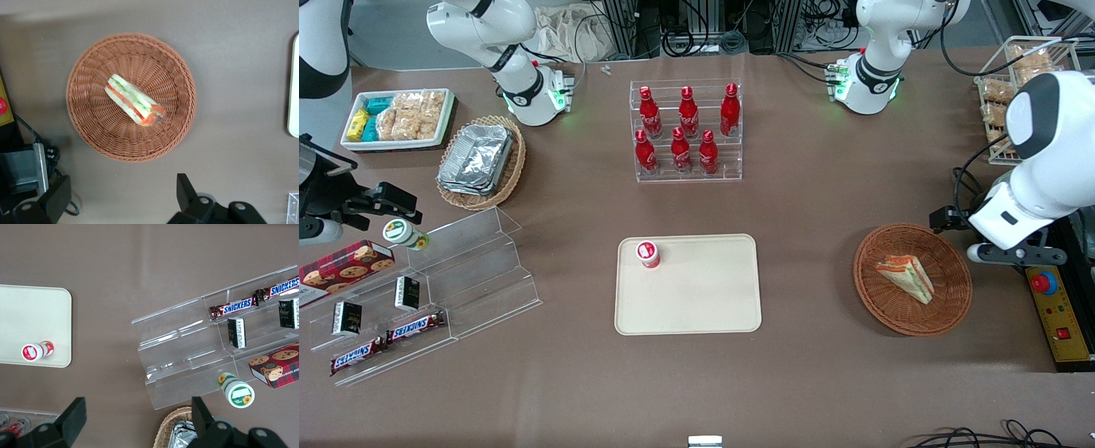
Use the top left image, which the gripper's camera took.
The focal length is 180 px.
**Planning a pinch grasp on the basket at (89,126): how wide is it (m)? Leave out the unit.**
0.291

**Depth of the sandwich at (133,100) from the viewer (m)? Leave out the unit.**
0.362

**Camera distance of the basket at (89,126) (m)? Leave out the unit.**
0.451

